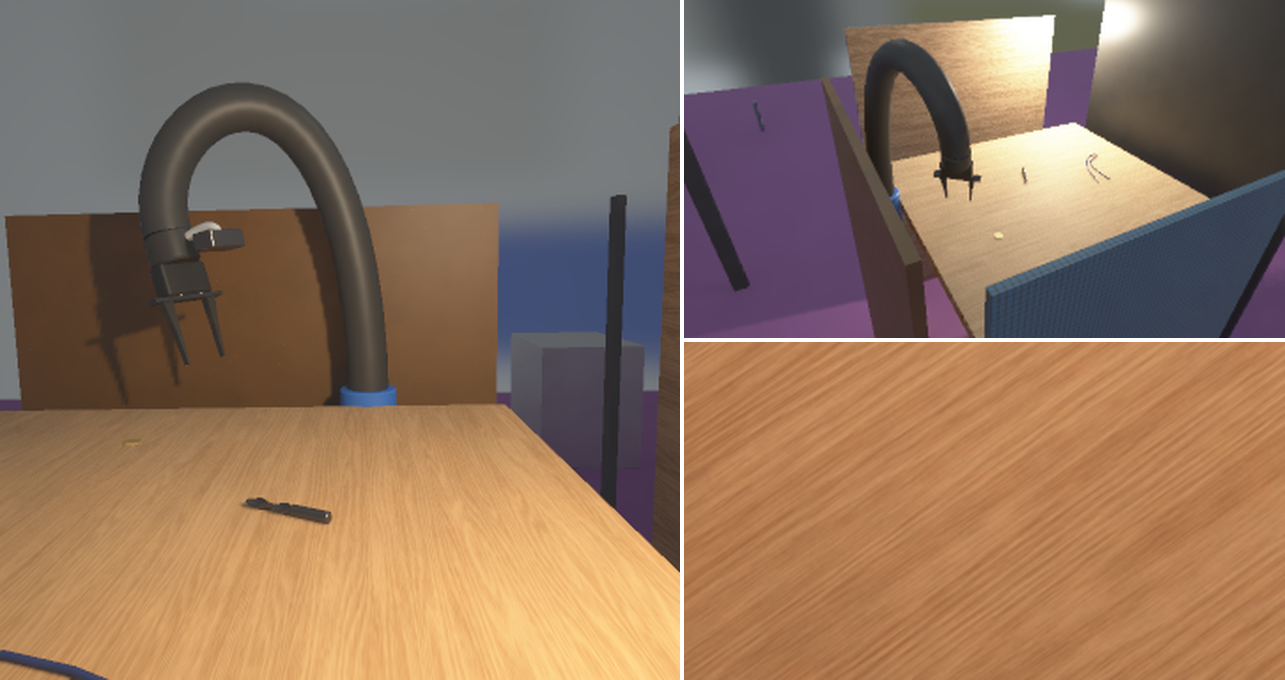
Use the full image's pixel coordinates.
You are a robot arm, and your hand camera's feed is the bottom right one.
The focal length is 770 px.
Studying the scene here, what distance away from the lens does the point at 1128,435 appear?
250 millimetres

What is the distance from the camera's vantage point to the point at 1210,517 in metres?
0.246

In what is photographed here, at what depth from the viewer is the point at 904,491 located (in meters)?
0.240

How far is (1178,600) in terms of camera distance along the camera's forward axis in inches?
9.42

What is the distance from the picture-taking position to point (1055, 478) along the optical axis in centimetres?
24.5

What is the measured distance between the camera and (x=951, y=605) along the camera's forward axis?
0.233 m

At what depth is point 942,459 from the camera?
24.3 cm

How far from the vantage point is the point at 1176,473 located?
248 mm

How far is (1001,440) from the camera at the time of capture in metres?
0.246
